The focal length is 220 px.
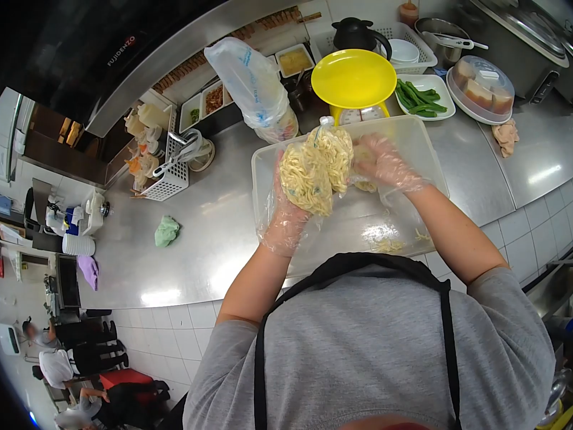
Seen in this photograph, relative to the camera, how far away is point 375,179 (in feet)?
1.10

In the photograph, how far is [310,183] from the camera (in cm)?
28.6

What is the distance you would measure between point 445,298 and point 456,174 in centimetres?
37.3

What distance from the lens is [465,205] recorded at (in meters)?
0.36

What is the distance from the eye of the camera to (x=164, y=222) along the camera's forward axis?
631mm

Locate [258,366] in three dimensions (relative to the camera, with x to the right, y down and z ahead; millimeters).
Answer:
(-30, 144, 174)

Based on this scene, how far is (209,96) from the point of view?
61.4 cm

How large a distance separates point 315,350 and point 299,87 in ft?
1.80

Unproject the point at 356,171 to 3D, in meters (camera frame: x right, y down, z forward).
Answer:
(0.116, -0.074, 0.352)

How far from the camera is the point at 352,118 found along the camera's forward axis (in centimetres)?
43.7

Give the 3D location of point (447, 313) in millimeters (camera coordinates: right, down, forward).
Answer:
(140, 88, 142)

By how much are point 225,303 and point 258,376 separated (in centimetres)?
17.9

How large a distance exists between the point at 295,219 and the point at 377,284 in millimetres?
173

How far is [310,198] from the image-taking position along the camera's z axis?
0.30 meters

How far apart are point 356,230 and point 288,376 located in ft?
1.11

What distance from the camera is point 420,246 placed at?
1.276ft

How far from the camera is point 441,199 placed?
0.874ft
